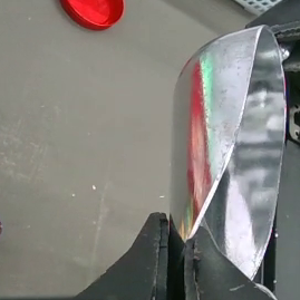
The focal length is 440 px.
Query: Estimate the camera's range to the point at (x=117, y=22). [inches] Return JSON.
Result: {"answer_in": 17.5}
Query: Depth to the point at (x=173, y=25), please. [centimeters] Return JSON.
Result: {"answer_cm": 49.1}
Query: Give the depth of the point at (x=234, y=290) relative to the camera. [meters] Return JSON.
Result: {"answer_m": 0.082}
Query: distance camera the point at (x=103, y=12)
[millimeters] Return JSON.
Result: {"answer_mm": 435}
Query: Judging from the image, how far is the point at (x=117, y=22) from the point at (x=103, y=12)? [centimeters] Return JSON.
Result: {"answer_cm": 1.8}
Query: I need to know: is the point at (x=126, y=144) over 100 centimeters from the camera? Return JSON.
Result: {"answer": false}
